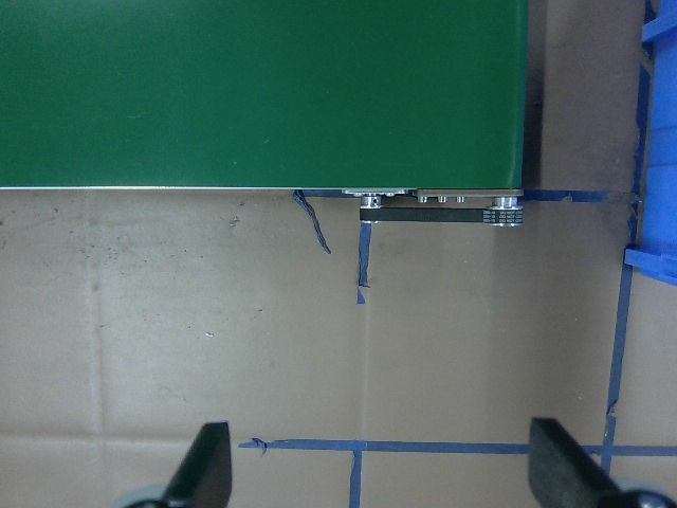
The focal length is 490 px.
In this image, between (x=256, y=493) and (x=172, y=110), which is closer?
(x=172, y=110)

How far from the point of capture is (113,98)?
0.36 m

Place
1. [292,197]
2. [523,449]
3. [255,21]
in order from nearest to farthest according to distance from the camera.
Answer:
[255,21] < [292,197] < [523,449]

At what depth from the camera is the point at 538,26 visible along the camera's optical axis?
417 mm

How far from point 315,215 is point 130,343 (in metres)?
0.21

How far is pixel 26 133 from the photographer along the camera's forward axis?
1.200 ft

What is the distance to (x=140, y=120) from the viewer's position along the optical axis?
1.192 feet

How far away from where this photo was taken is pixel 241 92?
36.1 cm

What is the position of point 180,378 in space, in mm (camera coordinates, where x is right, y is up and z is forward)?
(-150, -117, 461)

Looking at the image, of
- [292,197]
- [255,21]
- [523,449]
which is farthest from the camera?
[523,449]

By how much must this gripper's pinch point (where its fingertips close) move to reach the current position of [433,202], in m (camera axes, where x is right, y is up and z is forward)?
(0.060, 0.098, 0.223)

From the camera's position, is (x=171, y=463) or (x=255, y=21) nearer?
(x=255, y=21)

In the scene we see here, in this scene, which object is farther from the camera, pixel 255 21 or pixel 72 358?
pixel 72 358

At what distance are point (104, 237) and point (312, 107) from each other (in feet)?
0.75

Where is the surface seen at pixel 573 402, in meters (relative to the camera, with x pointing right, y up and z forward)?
(0.219, -0.140, 0.462)

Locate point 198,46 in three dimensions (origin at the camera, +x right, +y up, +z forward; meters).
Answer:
(-0.103, 0.151, 0.357)

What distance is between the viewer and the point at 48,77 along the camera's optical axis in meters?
0.36

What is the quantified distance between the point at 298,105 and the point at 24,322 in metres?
0.33

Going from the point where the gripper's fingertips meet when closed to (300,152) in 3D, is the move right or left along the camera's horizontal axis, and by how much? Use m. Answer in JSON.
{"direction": "left", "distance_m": 0.041}

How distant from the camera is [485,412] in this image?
464 mm

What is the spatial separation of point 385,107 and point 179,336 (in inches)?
10.86

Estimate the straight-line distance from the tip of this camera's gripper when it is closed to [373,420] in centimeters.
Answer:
32.2

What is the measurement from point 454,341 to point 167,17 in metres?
0.35

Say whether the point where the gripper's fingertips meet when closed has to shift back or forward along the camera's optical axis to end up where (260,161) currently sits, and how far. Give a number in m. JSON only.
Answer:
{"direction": "forward", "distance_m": 0.205}

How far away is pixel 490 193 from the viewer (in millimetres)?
363

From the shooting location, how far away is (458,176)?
36.5 cm

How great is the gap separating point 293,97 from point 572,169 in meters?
0.25
